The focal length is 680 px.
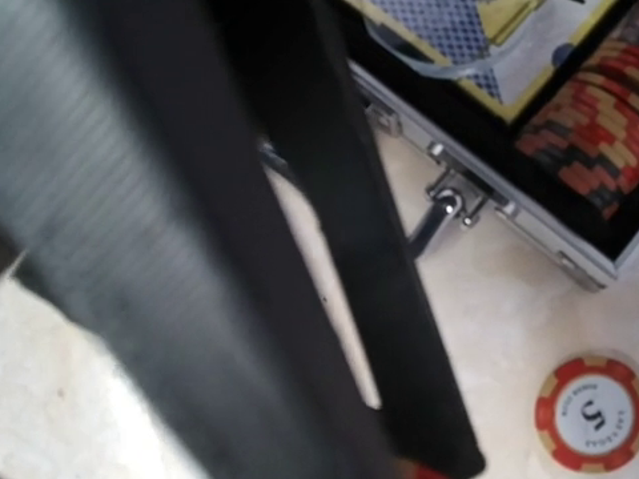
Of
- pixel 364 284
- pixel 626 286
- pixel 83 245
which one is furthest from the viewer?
pixel 626 286

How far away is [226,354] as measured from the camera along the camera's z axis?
0.124 ft

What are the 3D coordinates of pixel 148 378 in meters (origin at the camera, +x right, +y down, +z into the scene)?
(-0.010, 0.008, 0.039)

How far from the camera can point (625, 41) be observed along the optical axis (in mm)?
200

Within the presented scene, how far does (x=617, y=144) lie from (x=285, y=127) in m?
0.14

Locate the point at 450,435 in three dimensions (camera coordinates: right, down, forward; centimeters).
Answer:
(2.0, 3.0, 10.0)

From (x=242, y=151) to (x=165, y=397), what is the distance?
1.6 cm

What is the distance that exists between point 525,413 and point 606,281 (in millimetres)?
53

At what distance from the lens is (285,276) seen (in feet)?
0.14

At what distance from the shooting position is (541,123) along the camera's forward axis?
20.1cm

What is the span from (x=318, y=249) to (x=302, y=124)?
151mm

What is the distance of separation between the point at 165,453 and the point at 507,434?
12.0 centimetres

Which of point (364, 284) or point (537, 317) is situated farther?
point (537, 317)

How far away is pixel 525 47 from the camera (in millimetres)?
220

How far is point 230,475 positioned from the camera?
4.2cm

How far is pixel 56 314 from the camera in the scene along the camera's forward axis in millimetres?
253

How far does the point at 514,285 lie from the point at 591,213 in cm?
4.4

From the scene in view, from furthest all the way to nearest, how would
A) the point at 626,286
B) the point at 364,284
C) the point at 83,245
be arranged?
1. the point at 626,286
2. the point at 364,284
3. the point at 83,245

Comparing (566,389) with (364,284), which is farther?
(566,389)

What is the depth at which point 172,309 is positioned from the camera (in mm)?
36

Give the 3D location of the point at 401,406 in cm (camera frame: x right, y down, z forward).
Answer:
(1.2, 2.5, 10.0)

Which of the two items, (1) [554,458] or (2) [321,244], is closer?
(1) [554,458]

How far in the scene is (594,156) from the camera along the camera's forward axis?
190 millimetres
